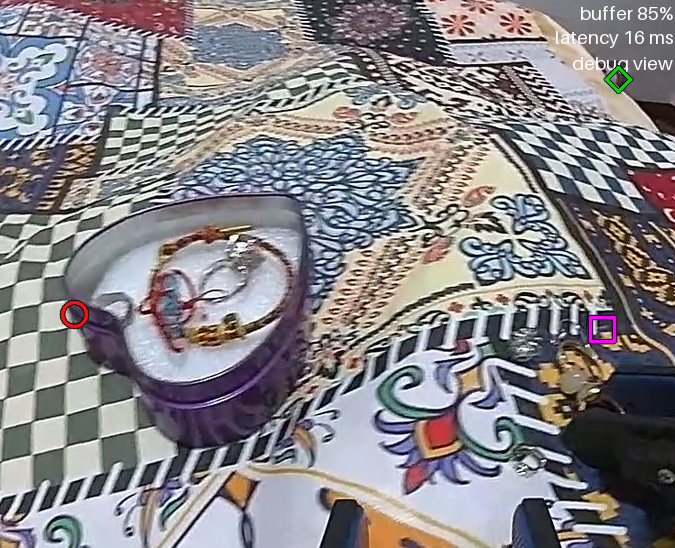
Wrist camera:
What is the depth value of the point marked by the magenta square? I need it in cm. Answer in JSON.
{"value_cm": 18.5}
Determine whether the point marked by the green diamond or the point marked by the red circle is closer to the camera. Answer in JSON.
{"value": "point marked by the red circle"}
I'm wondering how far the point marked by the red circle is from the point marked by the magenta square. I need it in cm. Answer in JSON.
{"value_cm": 19.4}
